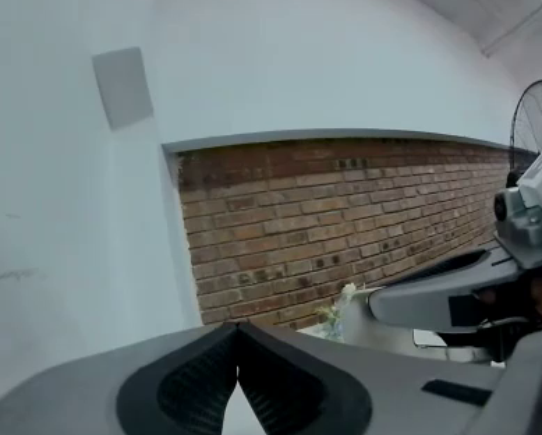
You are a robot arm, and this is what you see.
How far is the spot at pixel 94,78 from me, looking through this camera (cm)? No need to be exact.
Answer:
40 centimetres
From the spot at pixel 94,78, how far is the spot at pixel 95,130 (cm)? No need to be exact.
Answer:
16 centimetres
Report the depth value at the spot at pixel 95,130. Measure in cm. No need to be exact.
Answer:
42 centimetres
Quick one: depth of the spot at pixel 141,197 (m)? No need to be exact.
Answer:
0.53 metres
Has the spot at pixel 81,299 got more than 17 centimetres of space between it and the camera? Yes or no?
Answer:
Yes
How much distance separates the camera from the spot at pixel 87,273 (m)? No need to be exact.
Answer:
0.32 metres
